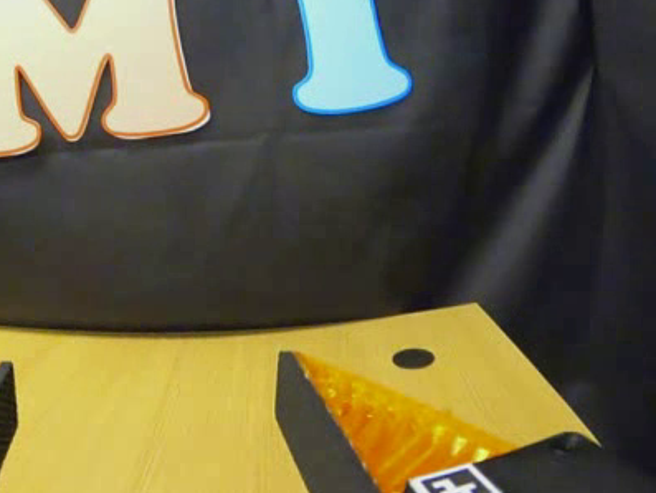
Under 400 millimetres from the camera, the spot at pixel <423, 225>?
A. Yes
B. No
B
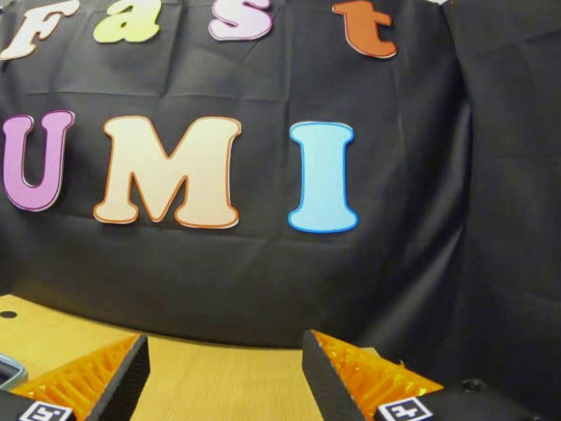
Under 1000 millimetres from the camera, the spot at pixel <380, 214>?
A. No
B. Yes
B
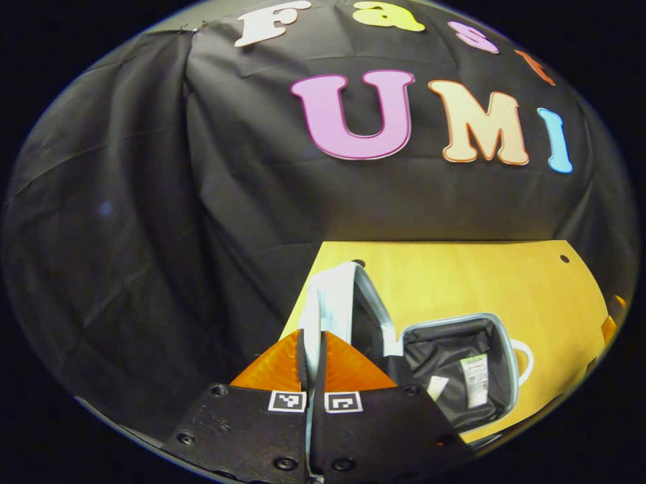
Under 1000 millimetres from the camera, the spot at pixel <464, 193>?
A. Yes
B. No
A
